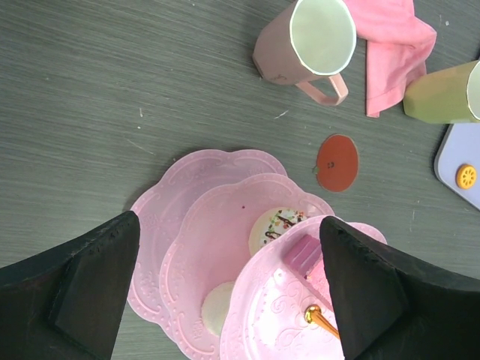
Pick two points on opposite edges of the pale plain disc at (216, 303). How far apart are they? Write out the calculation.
True size ≈ 4.6 cm
Edge pixels: (208, 329), (223, 283)
Apparent size = √((223 - 208)² + (329 - 283)²) = 48 px
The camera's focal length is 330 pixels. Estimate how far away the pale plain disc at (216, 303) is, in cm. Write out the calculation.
Depth = focal length · true size / apparent size = 330 · 4.6 / 48 = 31.6 cm
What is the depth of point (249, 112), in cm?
42.9
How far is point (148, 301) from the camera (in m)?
0.391
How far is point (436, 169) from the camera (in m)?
0.561
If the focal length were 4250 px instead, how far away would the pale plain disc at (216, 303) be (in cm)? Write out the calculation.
Depth = focal length · true size / apparent size = 4250 · 4.6 / 48 = 407.3 cm
